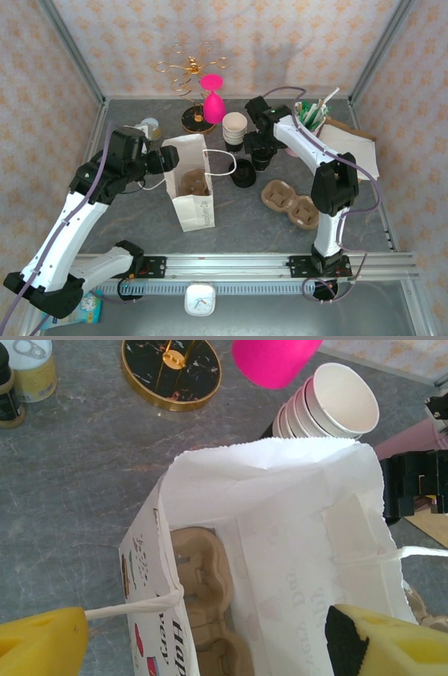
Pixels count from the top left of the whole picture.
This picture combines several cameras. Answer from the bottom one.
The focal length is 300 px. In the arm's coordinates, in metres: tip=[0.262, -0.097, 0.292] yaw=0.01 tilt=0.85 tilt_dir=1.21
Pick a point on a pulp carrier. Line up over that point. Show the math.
Pulp carrier: pixel (200, 578)
Going straight down, the gripper lands at: (113, 613)
Offset right in the picture: about 0.098 m
Offset up in the picture: about 0.040 m
Picture right, in the arm's axes = (cos(yaw), sin(yaw)) = (cos(0.01), sin(0.01)) = (1.000, 0.010)
Picture up, in the arm's axes = (-sin(yaw), cos(yaw)) = (-0.010, 1.000)
Move = offset right * picture right + offset up * picture up = 0.098 * (1.000, 0.010) + 0.040 * (-0.010, 1.000) = (0.098, 0.041) m
Goal = tip + move = (0.262, -0.097) + (0.098, 0.041) = (0.360, -0.056) m
Length of the move = sqrt(0.098^2 + 0.041^2) = 0.106 m
Lined up before the move (within 0.02 m)? 0.106 >= 0.02, so no
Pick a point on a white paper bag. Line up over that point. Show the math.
White paper bag: pixel (303, 516)
Going straight down, the gripper lands at: (113, 613)
Offset right in the picture: about 0.112 m
Offset up in the picture: about 0.068 m
Picture right, in the arm's axes = (cos(yaw), sin(yaw)) = (cos(0.01), sin(0.01)) = (1.000, 0.010)
Picture up, in the arm's axes = (-sin(yaw), cos(yaw)) = (-0.010, 1.000)
Move = offset right * picture right + offset up * picture up = 0.112 * (1.000, 0.010) + 0.068 * (-0.010, 1.000) = (0.111, 0.069) m
Goal = tip + move = (0.262, -0.097) + (0.111, 0.069) = (0.373, -0.028) m
Length of the move = sqrt(0.111^2 + 0.069^2) = 0.131 m
Lined up before the move (within 0.02 m)? 0.131 >= 0.02, so no
